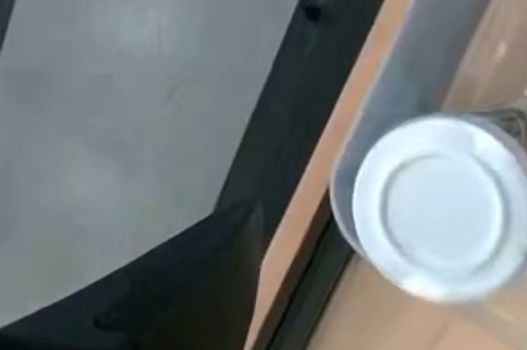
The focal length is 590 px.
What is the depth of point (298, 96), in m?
0.64
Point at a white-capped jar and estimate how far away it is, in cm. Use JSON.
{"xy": [444, 208], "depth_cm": 13.3}
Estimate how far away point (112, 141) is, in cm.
134.6
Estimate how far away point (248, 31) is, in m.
1.20
